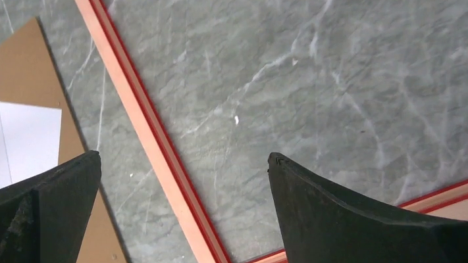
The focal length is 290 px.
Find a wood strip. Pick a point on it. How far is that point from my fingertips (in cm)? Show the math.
Where the fingertips would meet: at (183, 156), depth ≈ 14.9 cm
Wood strip: at (201, 235), depth ≈ 26.0 cm
Ahead = object depth − fingertip depth = 26.0 − 14.9 = 11.1 cm
Right of the fingertips ≈ 1.3 cm
Down from the fingertips ≈ 8.6 cm
Distance = √(ahead² + right² + down²) = √(11.1² + 1.3² + 8.6²) = 14.1 cm
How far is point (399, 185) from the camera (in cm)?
22.1
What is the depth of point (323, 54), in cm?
24.0
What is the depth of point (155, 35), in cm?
29.9
